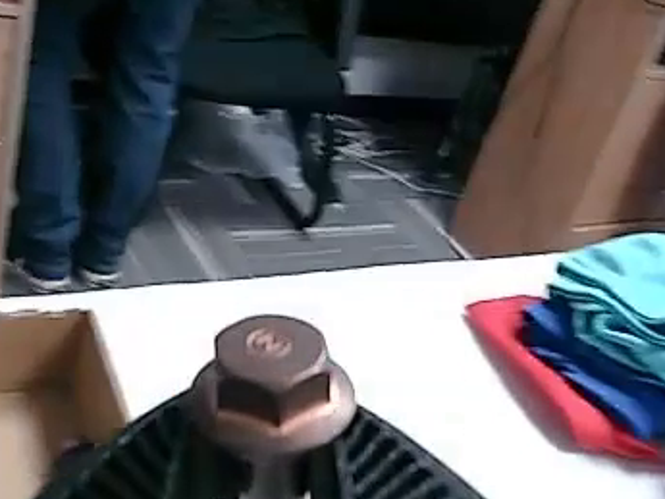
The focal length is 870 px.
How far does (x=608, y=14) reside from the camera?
73.45 inches

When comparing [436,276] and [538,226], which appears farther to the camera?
[538,226]

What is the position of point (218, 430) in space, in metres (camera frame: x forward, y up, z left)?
(0.116, -0.024, 0.015)

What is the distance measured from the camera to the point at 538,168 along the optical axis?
2087 millimetres

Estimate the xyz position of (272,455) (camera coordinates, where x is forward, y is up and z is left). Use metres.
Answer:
(0.115, -0.028, 0.008)

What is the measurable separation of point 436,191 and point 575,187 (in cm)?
63.1

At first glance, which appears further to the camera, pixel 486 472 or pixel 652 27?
pixel 652 27

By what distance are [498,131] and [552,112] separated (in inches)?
7.76

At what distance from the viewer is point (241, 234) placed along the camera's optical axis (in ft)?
6.855

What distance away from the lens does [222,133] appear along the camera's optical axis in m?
2.458

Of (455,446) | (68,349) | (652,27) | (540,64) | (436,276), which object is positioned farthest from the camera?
(540,64)

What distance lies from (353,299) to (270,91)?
1.300 meters

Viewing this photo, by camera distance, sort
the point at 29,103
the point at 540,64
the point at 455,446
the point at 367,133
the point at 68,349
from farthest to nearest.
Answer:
the point at 367,133 > the point at 540,64 > the point at 29,103 > the point at 455,446 > the point at 68,349

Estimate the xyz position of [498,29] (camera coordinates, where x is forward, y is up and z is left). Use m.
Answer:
(2.894, 0.724, -0.546)

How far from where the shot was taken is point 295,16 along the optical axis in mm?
2149

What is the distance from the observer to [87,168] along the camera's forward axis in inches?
64.67

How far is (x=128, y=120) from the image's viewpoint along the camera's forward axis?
5.111 ft

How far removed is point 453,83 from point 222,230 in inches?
47.86

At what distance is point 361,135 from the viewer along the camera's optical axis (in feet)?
9.121

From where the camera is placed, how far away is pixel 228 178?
231.2cm

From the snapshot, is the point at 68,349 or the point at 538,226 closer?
the point at 68,349

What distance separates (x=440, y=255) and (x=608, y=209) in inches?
17.02

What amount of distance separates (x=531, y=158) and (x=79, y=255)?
1079 millimetres
